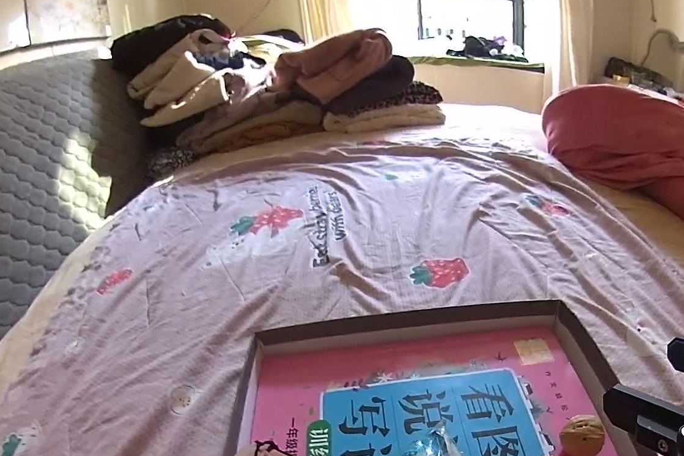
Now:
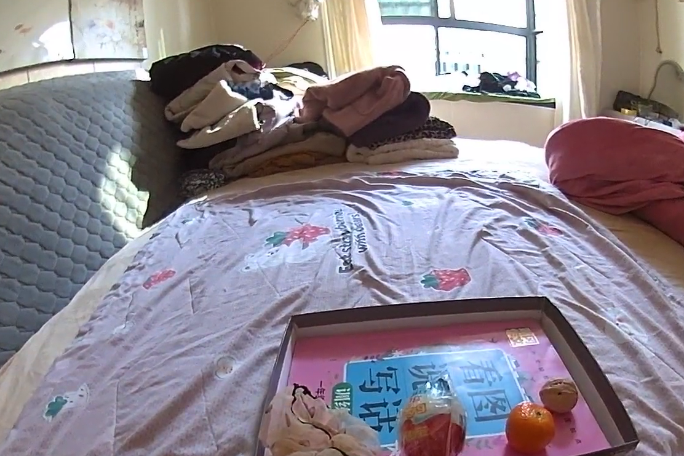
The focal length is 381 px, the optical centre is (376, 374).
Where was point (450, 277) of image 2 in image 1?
[444, 270]
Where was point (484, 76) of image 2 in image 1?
[469, 40]
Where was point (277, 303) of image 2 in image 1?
[241, 310]
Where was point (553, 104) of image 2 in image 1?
[541, 69]
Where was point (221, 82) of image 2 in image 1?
[185, 54]
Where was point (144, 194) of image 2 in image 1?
[106, 180]
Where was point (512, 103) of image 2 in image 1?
[498, 67]
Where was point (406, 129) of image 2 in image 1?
[388, 94]
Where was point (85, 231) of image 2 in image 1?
[42, 229]
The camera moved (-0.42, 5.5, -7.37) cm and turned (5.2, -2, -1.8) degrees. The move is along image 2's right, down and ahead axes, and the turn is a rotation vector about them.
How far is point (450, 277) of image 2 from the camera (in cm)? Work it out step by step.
Same point in image 1: (444, 270)
Lens distortion: small
Without the rotation = (444, 270) rotated by (-5.2, 2, 1.8) degrees = (459, 308)
Parallax in y = 308 - 277 = 31 px
Pixels from centre = 308 - 374 = -66 px
Depth = (focal length * move down - pixels from centre * move ahead) / parallax = (381 * 5.5 - (-66) * (-7.37)) / 31 = (2095.5 - 486.42) / 31 = 1609.08 / 31 = 51.9 cm
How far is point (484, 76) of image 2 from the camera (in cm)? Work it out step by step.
Same point in image 1: (469, 40)
Lens distortion: too large to triangulate
Depth by eye ≈ 223.7 cm
